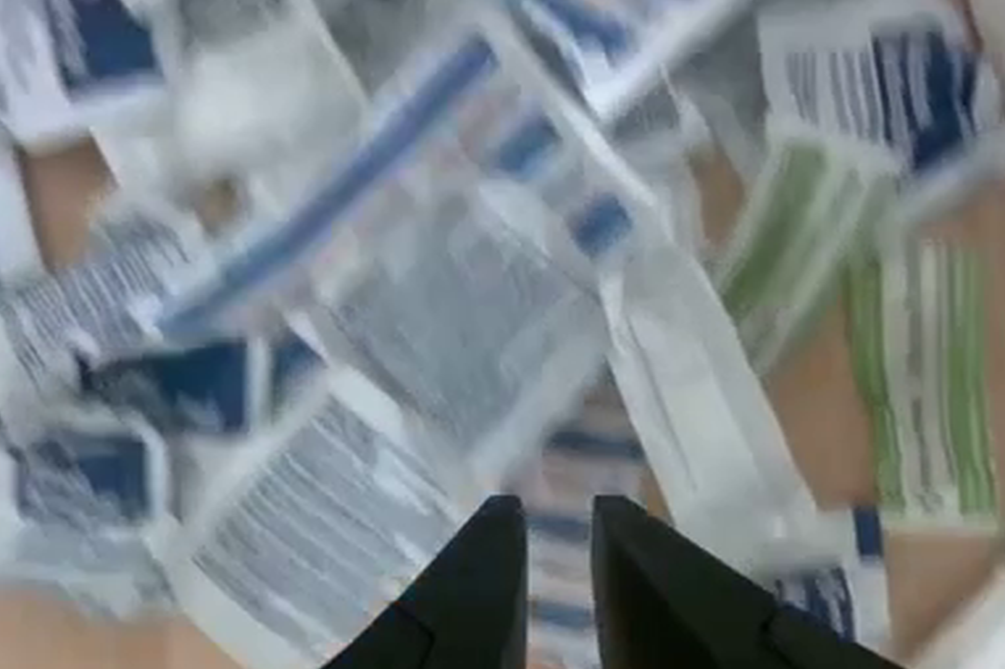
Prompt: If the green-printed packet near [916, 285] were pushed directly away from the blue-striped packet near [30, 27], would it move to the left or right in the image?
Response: Right

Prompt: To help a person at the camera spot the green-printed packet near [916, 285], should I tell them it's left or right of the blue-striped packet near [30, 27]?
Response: Right

